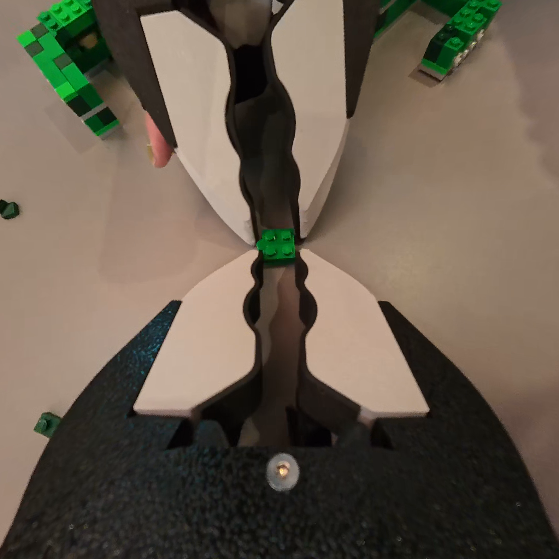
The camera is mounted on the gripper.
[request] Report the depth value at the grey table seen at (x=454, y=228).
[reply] Its depth is about 146 millimetres.
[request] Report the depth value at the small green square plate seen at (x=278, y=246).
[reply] Its depth is about 140 millimetres.
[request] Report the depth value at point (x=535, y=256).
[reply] Its depth is about 139 millimetres.
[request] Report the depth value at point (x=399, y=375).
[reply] Its depth is about 72 millimetres.
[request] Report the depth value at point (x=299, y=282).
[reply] Its depth is about 121 millimetres.
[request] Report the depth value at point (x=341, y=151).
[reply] Its depth is about 120 millimetres.
